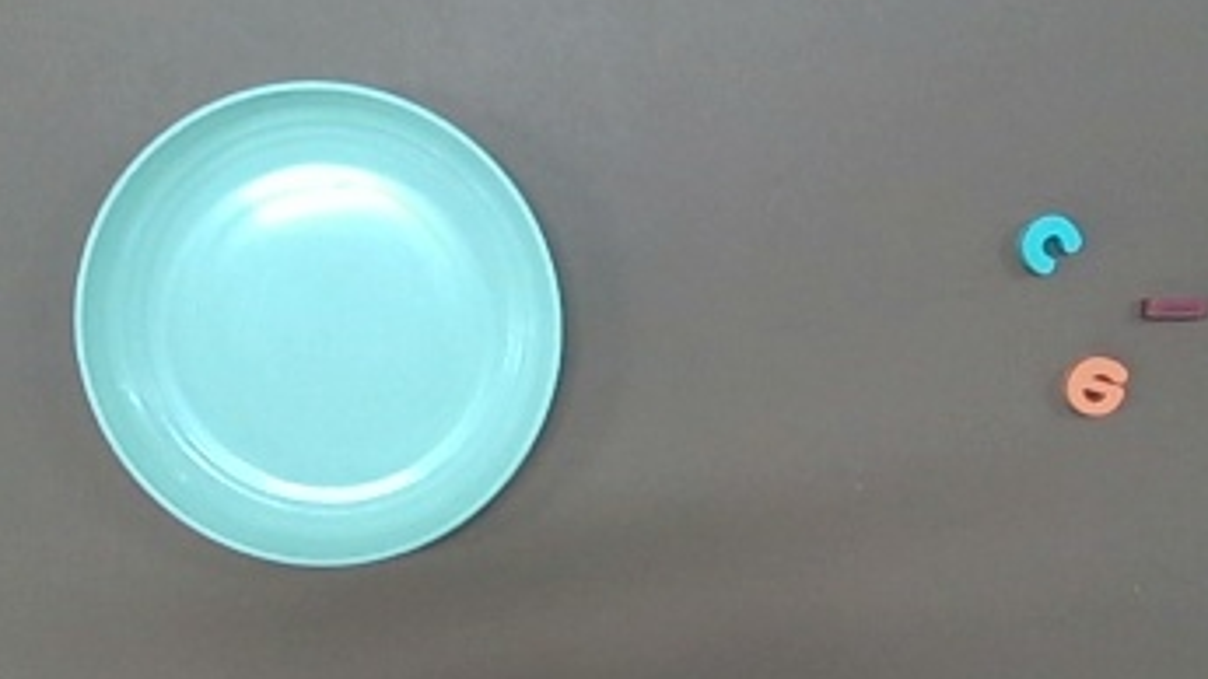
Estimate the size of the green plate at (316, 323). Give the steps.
Real size ≈ 19.7 cm
Edges: (75, 325), (558, 325)
Apparent size = 558 - 75 = 483 px
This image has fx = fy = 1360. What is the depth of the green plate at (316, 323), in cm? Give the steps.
Depth = focal length · real size / apparent size = 1360 · 19.7 / 483 = 55.5 cm
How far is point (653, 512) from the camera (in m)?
0.590
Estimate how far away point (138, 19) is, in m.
0.555
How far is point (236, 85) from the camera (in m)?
0.560
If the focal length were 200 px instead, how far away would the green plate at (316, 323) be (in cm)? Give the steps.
Depth = focal length · real size / apparent size = 200 · 19.7 / 483 = 8.2 cm
